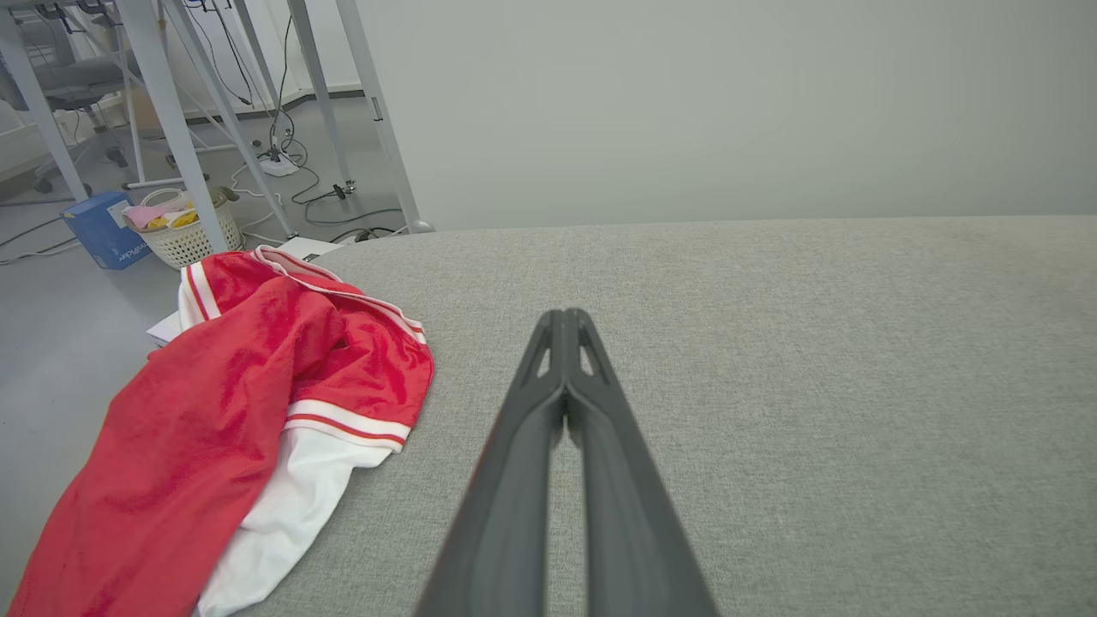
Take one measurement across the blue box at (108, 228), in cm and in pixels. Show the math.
Real size ≈ 21.3 cm
Edges: (89, 198), (130, 264)
Apparent size = √((130 - 89)² + (264 - 198)²) = 78 px
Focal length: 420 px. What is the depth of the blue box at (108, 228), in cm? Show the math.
Depth = focal length × real size / apparent size = 420 × 21.3 / 78 = 114.7 cm
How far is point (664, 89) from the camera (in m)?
0.561
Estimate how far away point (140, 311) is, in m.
1.051
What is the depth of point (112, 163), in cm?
196.8
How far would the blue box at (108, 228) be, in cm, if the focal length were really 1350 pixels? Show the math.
Depth = focal length × real size / apparent size = 1350 × 21.3 / 78 = 368.7 cm
